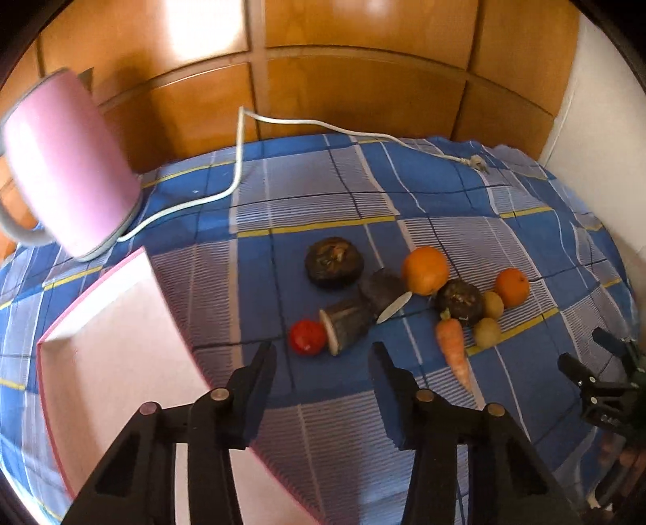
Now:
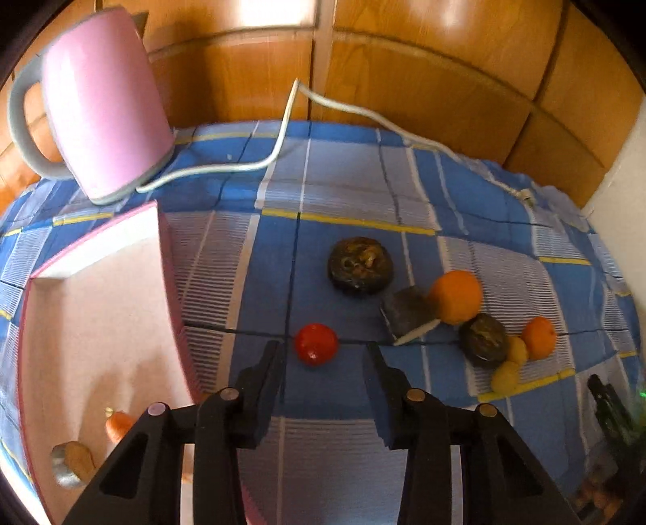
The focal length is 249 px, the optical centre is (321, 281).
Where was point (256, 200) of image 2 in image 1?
[230, 226]
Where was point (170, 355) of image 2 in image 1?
[189, 377]
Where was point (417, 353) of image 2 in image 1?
[400, 325]
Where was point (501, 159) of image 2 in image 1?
[447, 131]
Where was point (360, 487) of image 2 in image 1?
[381, 451]
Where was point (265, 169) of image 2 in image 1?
[231, 195]
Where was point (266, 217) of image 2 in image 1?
[242, 239]
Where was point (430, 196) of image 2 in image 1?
[384, 185]
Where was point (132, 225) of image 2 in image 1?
[125, 273]
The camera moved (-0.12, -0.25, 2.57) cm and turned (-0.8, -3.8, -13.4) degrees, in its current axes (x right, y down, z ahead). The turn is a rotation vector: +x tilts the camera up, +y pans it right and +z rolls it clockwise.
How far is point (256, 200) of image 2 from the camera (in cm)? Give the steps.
Match in image 1: (230, 226)
Lens distortion: small
With the camera's turn undone = (230, 226) rotated by (0.8, 3.8, 13.4) degrees = (263, 206)
Shift in x = 263 - 256 = 7 px, too small to triangulate
Depth by eye ≈ 21.6 cm
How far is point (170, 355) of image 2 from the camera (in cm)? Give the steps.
Match in image 1: (189, 377)
Lens distortion: too large to triangulate
Depth by eye ≈ 13.4 cm
